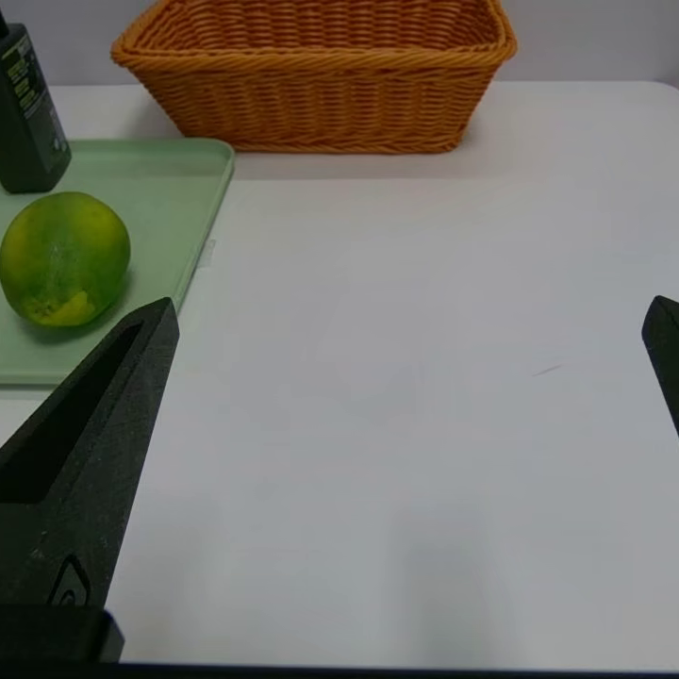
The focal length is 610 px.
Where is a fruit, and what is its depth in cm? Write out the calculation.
Position in the image: (63, 251)
Edges: (64, 192), (64, 325)
Size in the image = 325 - 192 = 133 px
Actual size ≈ 6.9 cm
Depth = focal length * actual size / size in the image = 610 * 6.9 / 133 = 31.6 cm
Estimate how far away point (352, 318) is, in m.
0.341
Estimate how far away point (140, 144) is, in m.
0.484
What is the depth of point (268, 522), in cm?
24.9
